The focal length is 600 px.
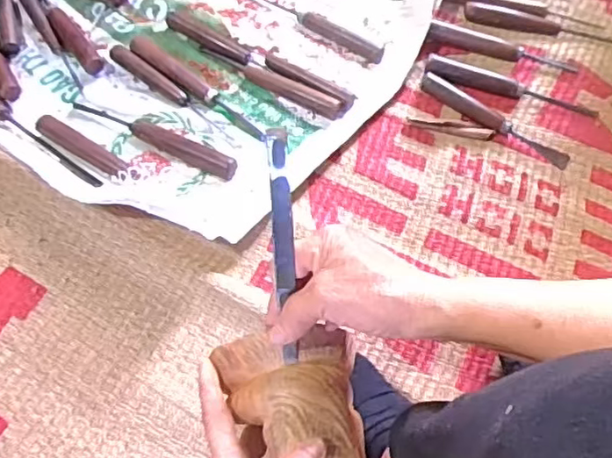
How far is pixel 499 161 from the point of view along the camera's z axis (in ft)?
2.00

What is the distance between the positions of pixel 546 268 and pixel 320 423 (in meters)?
0.29

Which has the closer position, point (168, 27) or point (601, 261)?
point (601, 261)

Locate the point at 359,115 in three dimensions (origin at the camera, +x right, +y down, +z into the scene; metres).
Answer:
(0.057, -0.121, 0.630)

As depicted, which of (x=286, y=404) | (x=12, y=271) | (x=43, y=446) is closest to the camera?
(x=286, y=404)

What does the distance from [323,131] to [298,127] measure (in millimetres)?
27

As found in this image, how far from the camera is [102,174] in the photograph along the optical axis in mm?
609

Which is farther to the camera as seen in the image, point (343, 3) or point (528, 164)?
point (343, 3)

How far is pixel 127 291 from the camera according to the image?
586mm

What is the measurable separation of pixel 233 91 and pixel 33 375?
0.33 meters

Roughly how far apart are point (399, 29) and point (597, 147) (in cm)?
24.9

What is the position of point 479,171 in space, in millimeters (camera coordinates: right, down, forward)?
(180, -60, 609)

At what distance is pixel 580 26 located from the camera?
2.147 ft

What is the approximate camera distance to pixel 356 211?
60.8 centimetres

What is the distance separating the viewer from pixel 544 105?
2.070 ft

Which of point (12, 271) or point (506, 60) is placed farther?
point (506, 60)

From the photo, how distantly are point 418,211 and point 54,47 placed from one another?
42.8 cm

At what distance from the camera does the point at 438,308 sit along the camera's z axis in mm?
350

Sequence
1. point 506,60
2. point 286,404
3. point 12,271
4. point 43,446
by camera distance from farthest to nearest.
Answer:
point 506,60 → point 12,271 → point 43,446 → point 286,404

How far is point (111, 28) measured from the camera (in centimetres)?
66.7

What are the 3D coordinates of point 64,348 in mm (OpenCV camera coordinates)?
(-211, 104, 556)

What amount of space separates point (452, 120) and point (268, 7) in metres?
0.25

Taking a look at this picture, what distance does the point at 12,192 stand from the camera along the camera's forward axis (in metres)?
0.60
